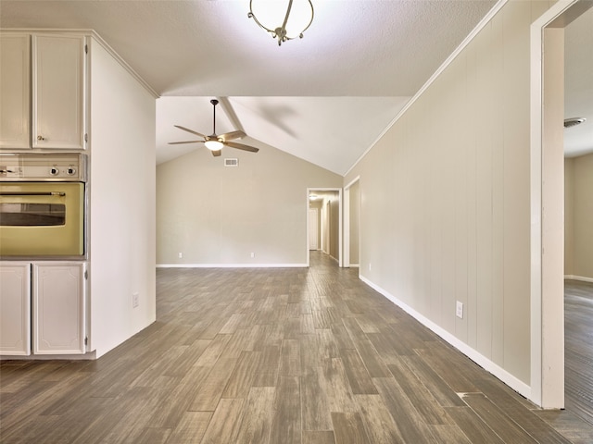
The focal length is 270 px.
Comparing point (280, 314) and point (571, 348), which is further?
point (280, 314)

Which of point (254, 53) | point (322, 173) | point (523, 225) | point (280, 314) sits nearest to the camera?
point (523, 225)

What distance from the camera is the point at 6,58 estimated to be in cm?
197

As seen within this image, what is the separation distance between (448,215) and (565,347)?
4.48 feet

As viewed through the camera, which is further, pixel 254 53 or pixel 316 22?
pixel 254 53

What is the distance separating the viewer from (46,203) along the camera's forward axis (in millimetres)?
1999

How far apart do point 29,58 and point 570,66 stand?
14.5ft

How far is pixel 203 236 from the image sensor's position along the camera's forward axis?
7445 mm

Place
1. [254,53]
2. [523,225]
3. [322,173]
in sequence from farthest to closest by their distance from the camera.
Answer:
1. [322,173]
2. [254,53]
3. [523,225]

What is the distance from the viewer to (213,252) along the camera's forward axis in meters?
7.40

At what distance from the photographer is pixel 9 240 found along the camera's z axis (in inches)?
77.4

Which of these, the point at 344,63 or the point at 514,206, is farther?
the point at 344,63

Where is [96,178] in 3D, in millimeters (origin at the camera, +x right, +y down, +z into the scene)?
(-1515, -334, 2057)

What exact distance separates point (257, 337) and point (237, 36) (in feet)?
8.04

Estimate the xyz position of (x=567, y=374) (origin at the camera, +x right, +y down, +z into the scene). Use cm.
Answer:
(177, 100, 177)

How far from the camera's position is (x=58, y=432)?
50.1 inches

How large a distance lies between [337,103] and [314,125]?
1204 mm

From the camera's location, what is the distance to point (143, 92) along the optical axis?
2693mm

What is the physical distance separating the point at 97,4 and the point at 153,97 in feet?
3.89

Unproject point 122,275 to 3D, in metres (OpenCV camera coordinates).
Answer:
(-1.50, 0.46, 2.35)

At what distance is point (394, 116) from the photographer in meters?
3.52

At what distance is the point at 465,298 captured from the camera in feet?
6.72

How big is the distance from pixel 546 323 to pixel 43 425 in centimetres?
256
